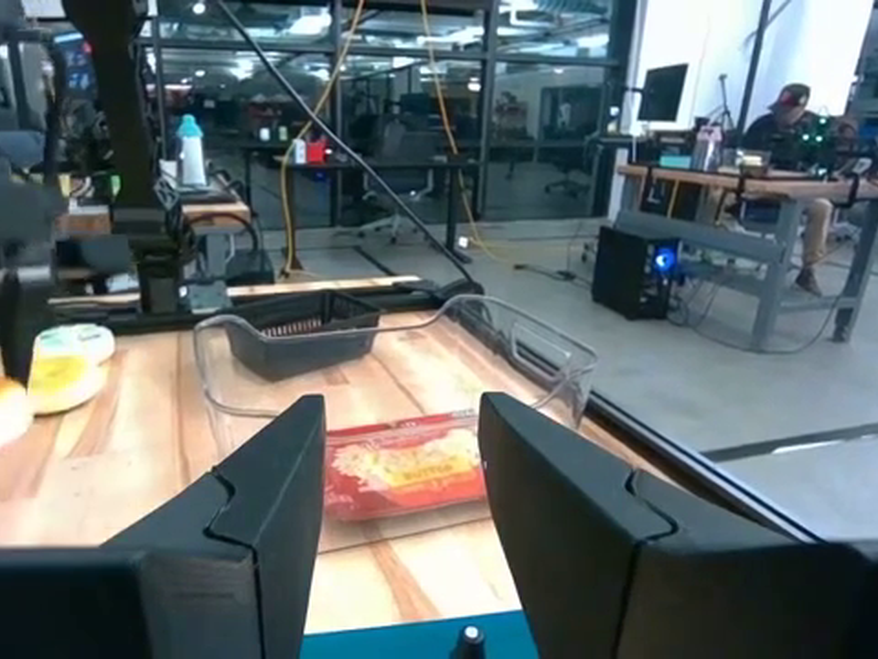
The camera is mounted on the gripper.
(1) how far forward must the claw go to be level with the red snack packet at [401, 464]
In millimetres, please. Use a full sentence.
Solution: The along-axis distance from the fingertips to the red snack packet at [401, 464] works out to 258 millimetres.
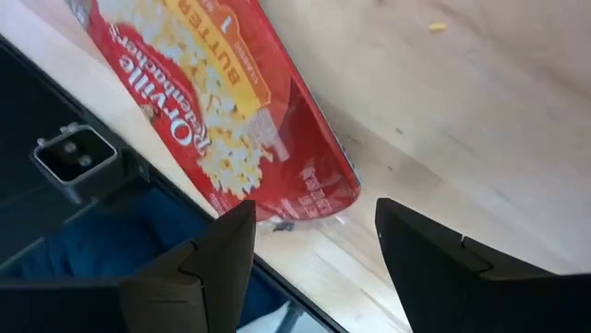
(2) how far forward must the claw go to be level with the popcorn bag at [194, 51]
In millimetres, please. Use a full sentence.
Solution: The along-axis distance from the fingertips to the popcorn bag at [194, 51] works out to 27 millimetres.
